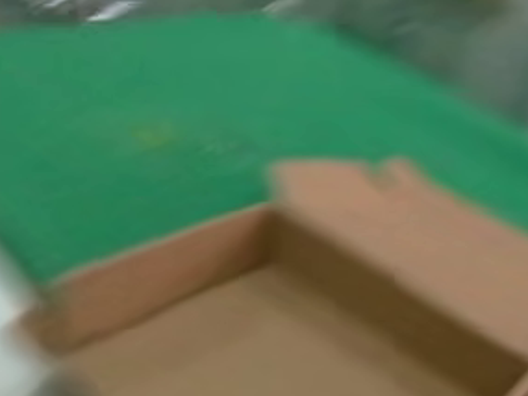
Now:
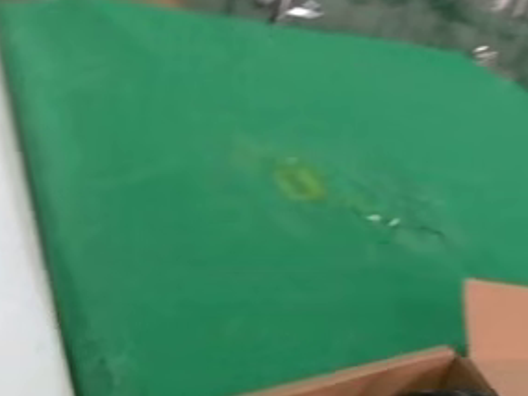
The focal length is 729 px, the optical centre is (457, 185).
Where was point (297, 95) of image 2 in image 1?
[122, 75]
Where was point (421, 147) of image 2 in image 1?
[235, 90]
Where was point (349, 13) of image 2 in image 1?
[156, 3]
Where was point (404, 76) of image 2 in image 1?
[210, 41]
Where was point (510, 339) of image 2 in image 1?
[316, 188]
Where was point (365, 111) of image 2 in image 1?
[183, 75]
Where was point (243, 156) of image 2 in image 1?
[92, 127]
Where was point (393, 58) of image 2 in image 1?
[197, 28]
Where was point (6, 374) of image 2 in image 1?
out of view
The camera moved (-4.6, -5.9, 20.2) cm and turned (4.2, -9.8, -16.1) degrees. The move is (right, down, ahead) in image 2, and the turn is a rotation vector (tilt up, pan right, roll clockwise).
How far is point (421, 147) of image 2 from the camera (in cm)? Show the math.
In image 1: (235, 90)
Lens distortion: small
Corrected for the turn = (235, 90) rotated by (-4.2, 9.8, 16.1) degrees = (391, 107)
Shift in y = 107 − 147 = -40 px
Pixels from centre = 107 − 185 = -78 px
Depth = (focal length × move down − pixels from centre × move ahead) / shift = (729 × (-5.9) − (-78) × 20.2) / (-40) = (-4301.1 − (-1575.6)) / (-40) = -2725.5 / (-40) = 68.1 cm
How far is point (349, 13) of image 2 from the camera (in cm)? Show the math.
In image 1: (156, 3)
Lens distortion: small
Corrected for the turn = (156, 3) rotated by (-4.2, 9.8, 16.1) degrees = (346, 11)
Shift in x = 346 − 349 = -3 px, too small to triangulate
Depth ≈ 357.7 cm
